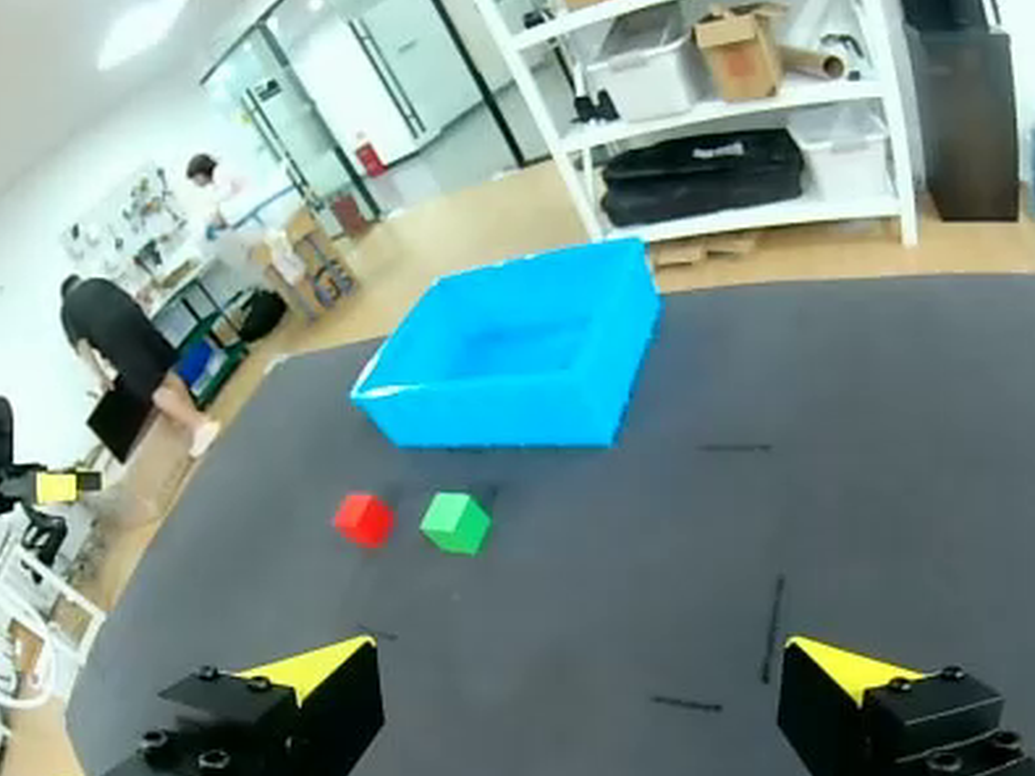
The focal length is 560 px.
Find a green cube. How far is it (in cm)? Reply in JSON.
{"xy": [454, 525], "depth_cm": 35.5}
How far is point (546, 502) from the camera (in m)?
0.378
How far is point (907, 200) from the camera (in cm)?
142.2
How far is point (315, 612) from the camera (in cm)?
39.1
